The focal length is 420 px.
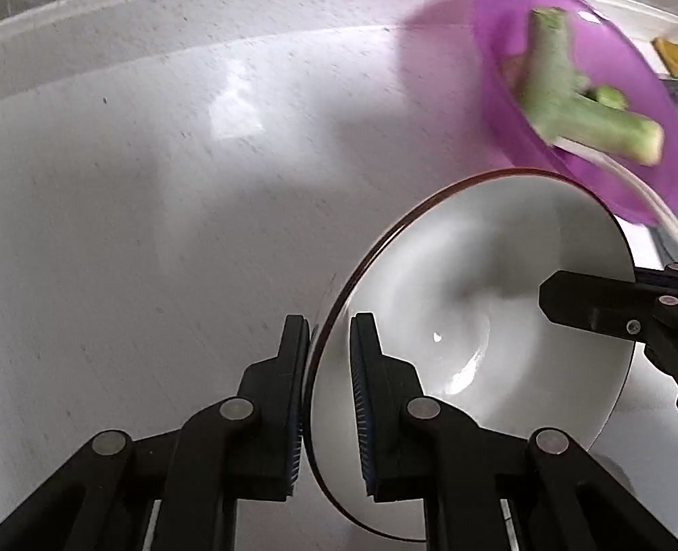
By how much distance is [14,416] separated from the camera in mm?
170

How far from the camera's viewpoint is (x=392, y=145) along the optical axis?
0.287 metres

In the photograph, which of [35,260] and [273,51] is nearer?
[35,260]

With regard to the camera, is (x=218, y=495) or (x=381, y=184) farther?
(x=381, y=184)

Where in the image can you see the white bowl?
(476, 303)

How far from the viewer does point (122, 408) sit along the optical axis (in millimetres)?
191

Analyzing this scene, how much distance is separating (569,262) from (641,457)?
0.912 ft

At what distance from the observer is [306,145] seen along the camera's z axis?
26.8cm

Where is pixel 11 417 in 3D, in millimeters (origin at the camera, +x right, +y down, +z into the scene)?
(-179, 85, 169)

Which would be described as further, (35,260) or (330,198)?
(330,198)

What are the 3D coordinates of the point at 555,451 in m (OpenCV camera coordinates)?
(0.040, 0.034, 0.067)

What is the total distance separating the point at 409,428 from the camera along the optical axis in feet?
0.257

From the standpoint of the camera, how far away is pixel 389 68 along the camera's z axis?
0.309 m

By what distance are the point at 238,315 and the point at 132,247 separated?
0.237 feet

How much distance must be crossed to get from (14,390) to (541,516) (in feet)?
0.794

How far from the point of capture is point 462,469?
0.213 ft

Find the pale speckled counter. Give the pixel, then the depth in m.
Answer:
(72, 229), 0.209 m

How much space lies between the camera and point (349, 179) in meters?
0.268

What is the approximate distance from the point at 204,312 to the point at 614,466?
333mm
